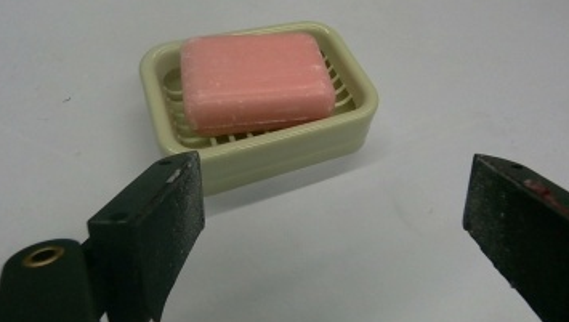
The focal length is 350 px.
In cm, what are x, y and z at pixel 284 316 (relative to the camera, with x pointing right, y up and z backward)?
(0.0, -7.1, -16.0)

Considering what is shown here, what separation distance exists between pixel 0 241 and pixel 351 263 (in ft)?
0.545

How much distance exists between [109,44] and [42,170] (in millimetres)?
99

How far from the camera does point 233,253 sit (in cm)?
17.3

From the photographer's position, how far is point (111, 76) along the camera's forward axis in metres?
0.223

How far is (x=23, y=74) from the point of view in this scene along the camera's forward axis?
216mm

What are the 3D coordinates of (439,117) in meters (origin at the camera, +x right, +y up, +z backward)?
(0.107, 0.030, -0.234)

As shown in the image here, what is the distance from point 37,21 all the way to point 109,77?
0.246 feet

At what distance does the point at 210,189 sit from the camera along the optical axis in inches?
7.21

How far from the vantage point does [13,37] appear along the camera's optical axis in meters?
0.230

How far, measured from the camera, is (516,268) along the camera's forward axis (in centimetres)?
7.7

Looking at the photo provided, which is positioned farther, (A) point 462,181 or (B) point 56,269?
(A) point 462,181

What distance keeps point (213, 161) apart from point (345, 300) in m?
0.091

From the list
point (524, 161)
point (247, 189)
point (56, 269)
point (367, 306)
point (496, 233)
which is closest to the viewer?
point (56, 269)

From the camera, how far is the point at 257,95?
6.72 inches

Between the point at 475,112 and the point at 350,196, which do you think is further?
the point at 475,112

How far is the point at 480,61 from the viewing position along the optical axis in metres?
0.271

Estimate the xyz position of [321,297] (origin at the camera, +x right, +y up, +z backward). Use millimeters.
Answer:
(18, -65, -166)

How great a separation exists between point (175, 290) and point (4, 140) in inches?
5.02

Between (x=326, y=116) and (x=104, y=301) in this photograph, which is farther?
(x=326, y=116)

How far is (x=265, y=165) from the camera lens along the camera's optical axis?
185mm

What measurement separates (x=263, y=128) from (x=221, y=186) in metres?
0.037

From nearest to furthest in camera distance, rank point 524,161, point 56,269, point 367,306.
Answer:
point 56,269
point 367,306
point 524,161
